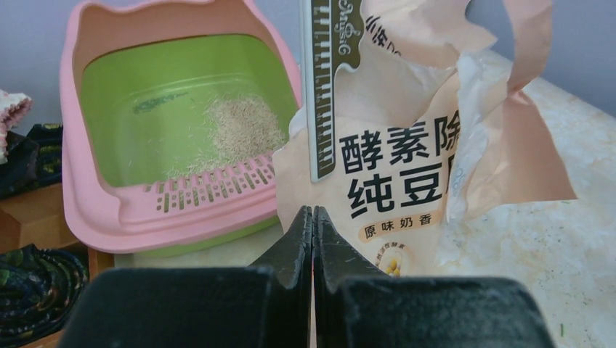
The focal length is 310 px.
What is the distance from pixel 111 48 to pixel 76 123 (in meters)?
0.206

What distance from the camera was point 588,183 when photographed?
1.484 feet

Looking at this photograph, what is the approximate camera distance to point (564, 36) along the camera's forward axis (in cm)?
64.2

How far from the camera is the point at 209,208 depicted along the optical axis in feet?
0.922

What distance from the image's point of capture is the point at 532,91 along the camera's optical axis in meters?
0.603

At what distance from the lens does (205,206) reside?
28.0cm

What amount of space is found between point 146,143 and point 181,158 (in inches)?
2.57

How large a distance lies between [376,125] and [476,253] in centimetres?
28.2

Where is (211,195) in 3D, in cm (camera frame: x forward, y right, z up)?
(29.5, -9.5, -2.0)

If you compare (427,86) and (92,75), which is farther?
(92,75)

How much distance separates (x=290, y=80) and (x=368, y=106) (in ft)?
0.706

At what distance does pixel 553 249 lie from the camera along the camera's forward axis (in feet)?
1.241

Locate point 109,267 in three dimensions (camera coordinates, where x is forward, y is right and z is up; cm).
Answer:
(31.3, -20.5, -9.4)

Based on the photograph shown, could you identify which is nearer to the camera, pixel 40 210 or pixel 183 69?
pixel 40 210

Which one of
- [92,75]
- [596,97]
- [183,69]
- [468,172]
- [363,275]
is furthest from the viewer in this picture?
[596,97]

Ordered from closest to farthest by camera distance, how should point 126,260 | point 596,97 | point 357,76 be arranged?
point 357,76 → point 126,260 → point 596,97

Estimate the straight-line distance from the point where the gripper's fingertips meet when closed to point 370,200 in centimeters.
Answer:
5.0

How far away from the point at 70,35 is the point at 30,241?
236 mm

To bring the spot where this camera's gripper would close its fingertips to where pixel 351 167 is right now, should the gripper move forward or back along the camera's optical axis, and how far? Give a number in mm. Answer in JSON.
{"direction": "forward", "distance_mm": 25}

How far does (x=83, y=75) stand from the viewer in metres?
0.390

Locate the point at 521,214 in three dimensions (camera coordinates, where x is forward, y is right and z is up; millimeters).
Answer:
(409, 273, -53)

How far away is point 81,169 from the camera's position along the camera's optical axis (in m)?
0.282

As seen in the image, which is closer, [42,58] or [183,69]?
[42,58]

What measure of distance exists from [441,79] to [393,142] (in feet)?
0.133

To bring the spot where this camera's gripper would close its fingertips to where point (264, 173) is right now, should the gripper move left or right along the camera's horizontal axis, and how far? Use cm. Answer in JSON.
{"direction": "left", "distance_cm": 4.8}

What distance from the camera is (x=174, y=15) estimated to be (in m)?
0.457

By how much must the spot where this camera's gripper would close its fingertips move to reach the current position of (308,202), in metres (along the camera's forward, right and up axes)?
(0.012, -0.002, 0.005)
